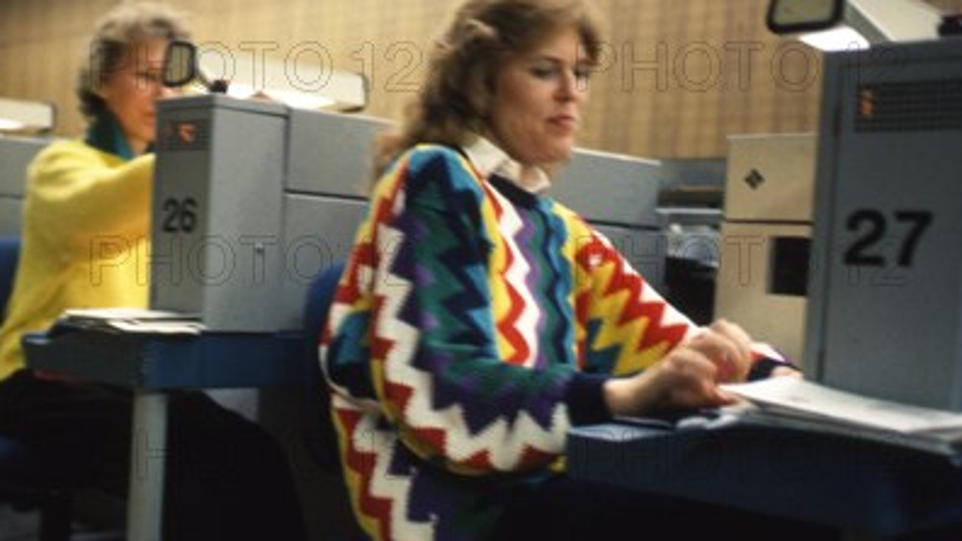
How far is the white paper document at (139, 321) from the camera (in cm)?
198.1
